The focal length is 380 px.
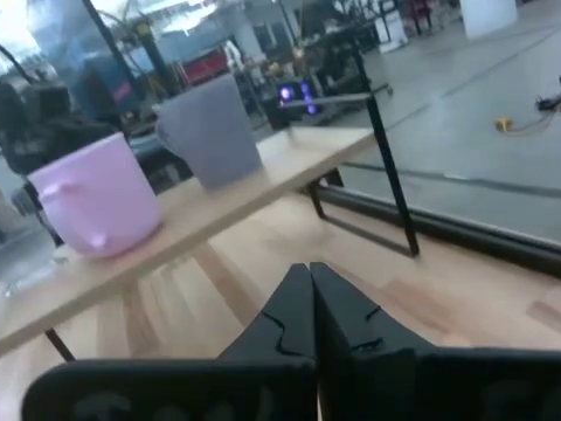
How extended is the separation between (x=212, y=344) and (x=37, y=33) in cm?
151.4

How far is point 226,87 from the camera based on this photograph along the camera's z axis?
0.373 metres

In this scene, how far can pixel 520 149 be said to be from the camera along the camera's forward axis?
232.1 centimetres

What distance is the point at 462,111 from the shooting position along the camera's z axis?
314.7cm

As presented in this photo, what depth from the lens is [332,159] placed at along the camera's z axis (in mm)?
350

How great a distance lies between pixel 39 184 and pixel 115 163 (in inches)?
2.36

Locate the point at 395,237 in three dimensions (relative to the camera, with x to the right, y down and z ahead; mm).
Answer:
(139, 33, 465)

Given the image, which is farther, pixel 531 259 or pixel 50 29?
pixel 50 29

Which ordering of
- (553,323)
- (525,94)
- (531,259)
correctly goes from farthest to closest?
1. (525,94)
2. (531,259)
3. (553,323)

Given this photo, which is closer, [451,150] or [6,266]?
[6,266]

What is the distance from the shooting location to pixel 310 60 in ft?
10.722

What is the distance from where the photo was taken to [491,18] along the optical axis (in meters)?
3.784

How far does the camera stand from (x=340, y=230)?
53.4 centimetres

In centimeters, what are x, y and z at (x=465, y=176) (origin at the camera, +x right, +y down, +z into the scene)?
(109.3, -20.3, 227.9)

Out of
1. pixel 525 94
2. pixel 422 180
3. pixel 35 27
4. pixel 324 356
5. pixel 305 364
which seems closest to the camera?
pixel 305 364

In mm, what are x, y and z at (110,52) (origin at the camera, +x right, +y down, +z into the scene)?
(-460, -428, 1002)

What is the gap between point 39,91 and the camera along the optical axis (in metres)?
0.526

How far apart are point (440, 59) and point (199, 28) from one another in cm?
260.1

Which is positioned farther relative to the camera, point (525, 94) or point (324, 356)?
point (525, 94)

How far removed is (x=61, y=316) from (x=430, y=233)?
375 millimetres

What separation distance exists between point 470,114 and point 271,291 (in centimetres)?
314.8

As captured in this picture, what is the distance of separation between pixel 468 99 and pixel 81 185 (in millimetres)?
3600

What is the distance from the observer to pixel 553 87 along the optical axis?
2.710m
